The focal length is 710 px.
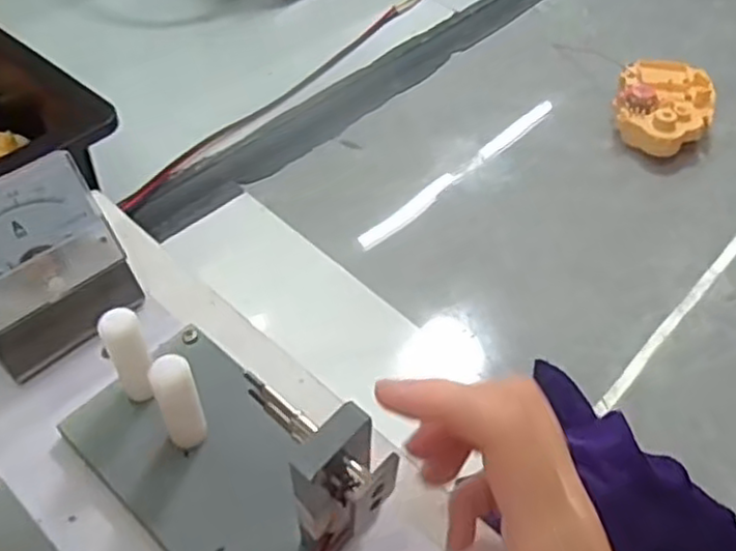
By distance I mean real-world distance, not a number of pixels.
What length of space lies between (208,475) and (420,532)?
0.088 metres

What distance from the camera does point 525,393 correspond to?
0.224 meters

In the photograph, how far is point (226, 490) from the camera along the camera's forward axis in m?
0.293

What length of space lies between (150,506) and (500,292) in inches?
9.65

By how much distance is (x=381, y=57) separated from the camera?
605mm

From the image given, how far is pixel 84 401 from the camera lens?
12.78 inches

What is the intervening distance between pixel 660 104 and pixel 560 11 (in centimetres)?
18.7

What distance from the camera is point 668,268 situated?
0.466 metres

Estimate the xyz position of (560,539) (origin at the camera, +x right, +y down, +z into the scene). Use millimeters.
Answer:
(55, 75, 207)

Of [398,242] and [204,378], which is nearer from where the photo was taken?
[204,378]

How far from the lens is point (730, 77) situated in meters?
0.591

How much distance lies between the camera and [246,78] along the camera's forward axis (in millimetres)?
591

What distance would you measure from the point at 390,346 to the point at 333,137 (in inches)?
7.62

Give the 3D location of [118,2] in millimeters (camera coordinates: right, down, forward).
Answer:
(-228, -252, 642)

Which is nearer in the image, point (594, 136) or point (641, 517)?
point (641, 517)

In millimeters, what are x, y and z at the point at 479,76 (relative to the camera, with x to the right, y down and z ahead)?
(97, -173, 592)

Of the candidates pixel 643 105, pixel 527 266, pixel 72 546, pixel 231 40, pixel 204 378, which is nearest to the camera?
pixel 72 546

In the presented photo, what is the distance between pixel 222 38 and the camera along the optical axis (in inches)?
24.48

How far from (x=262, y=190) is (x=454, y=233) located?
14.3cm

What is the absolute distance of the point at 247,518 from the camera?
0.287 meters

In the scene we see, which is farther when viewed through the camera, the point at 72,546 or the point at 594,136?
the point at 594,136

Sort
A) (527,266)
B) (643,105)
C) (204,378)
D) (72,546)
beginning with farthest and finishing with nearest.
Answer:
1. (643,105)
2. (527,266)
3. (204,378)
4. (72,546)

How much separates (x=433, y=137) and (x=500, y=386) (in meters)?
0.354
